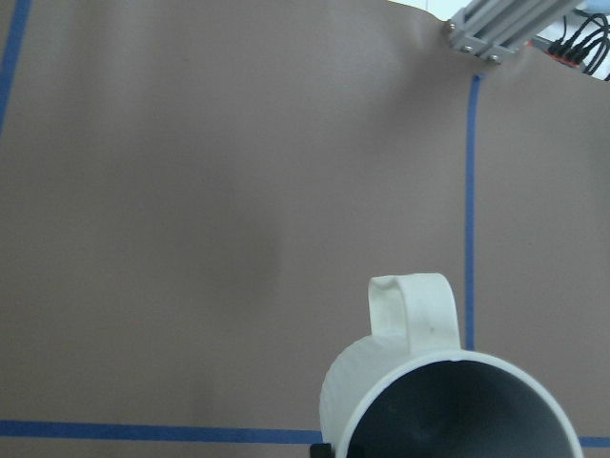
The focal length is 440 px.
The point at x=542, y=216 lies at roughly 456 millimeters from the camera.
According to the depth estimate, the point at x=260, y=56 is 383 millimeters from the camera.
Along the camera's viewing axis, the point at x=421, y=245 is 405 millimeters out.
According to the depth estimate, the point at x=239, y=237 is 352 millimeters from the camera.
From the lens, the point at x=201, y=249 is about 342 millimeters away.
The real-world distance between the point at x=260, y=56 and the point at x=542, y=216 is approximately 322 millimeters.
